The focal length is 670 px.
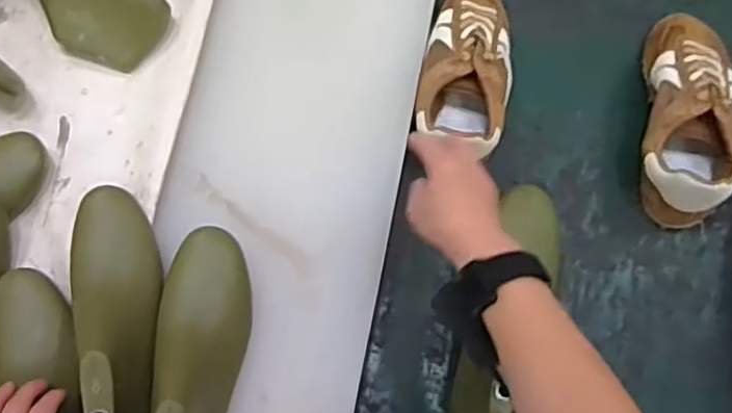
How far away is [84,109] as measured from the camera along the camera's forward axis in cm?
67.0

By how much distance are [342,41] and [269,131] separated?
133 millimetres

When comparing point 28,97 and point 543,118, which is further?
point 543,118

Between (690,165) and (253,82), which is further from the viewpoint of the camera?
(690,165)

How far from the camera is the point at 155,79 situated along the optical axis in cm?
68.4

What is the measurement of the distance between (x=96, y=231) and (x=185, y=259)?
0.089 m

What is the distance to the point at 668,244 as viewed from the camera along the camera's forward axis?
0.747 m

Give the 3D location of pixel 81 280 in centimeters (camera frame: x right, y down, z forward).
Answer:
(-25.4, 6.5, 55.9)

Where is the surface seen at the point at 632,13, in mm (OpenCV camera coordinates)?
(287, -212, 826)

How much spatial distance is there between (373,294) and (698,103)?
0.363 metres

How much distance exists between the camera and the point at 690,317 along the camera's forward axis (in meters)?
0.719

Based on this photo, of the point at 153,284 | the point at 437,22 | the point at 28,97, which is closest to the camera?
the point at 153,284

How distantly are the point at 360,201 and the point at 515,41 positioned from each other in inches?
11.11

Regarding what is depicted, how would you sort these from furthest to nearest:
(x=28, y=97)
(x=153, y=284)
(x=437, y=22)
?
1. (x=437, y=22)
2. (x=28, y=97)
3. (x=153, y=284)

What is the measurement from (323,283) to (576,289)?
26.5cm

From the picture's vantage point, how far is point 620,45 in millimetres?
808

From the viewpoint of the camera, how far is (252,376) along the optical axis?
592 millimetres

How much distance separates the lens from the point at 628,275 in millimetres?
732

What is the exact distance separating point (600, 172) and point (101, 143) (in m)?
0.522

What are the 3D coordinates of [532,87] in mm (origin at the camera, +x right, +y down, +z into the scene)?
(177, -128, 793)

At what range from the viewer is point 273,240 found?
643 mm

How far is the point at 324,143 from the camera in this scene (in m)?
0.689
